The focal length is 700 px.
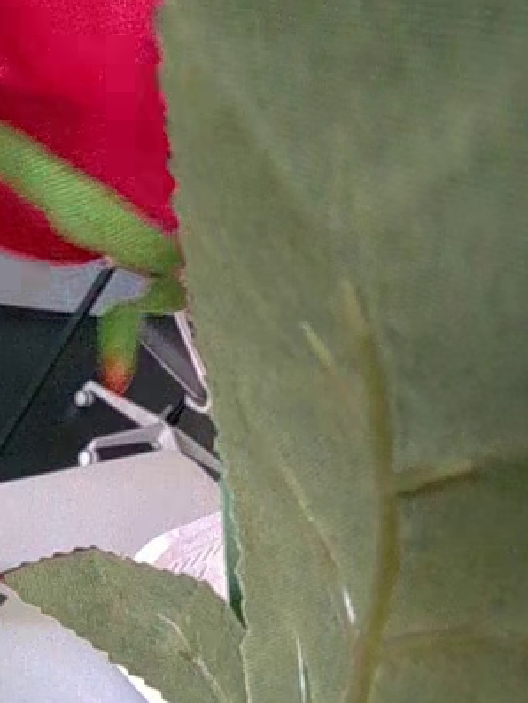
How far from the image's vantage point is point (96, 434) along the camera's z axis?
8.572 ft

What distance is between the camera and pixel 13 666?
21.43 inches

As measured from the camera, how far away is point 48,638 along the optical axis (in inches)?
23.43

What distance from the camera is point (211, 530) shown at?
715 mm

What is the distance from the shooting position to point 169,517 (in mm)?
894

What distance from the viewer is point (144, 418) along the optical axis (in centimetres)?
276.3

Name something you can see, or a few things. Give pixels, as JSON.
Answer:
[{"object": "big leaf", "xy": [406, 399]}]

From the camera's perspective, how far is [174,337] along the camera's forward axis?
244.4 centimetres

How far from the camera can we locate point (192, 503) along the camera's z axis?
965 millimetres
